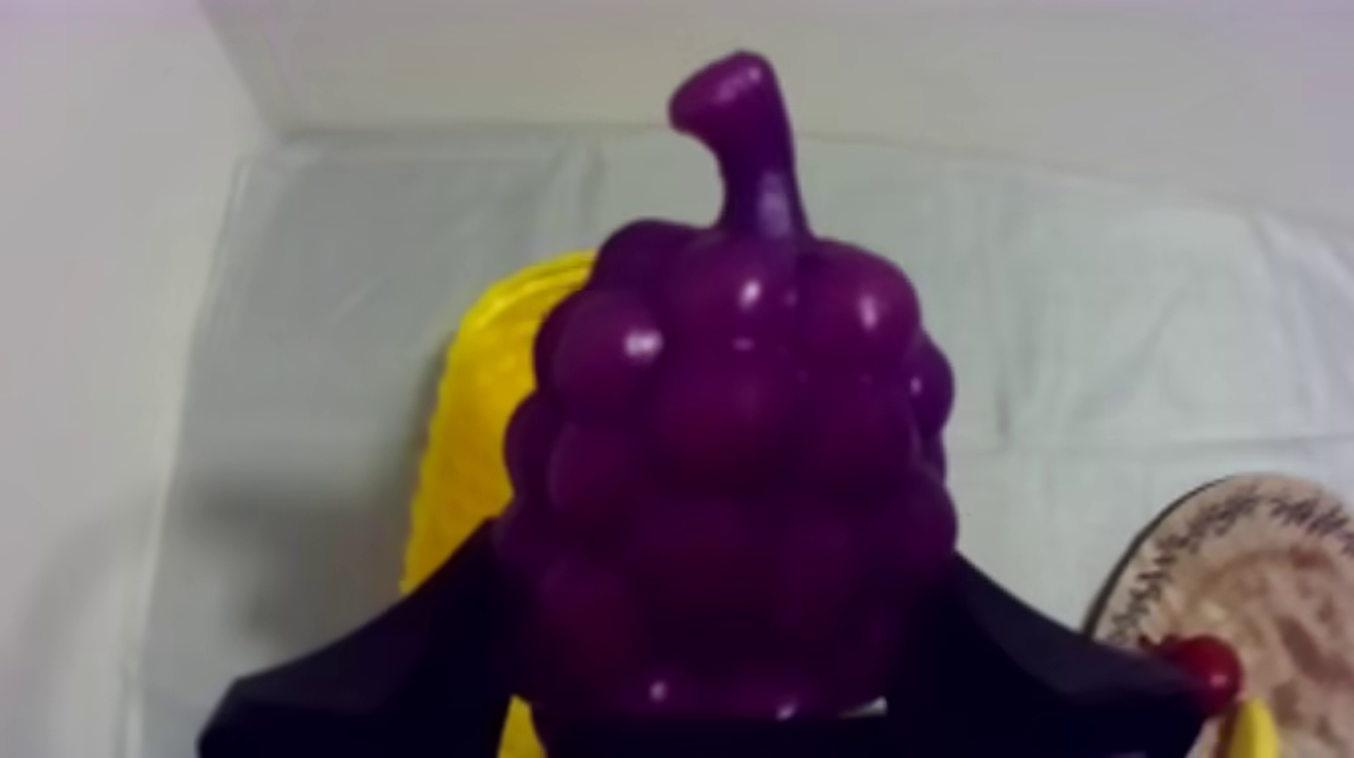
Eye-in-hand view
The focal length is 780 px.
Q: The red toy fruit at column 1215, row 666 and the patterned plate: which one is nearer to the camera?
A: The red toy fruit, it seems.
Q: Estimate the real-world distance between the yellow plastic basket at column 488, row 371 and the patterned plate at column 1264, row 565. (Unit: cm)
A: About 48.8 centimetres, straight-line.
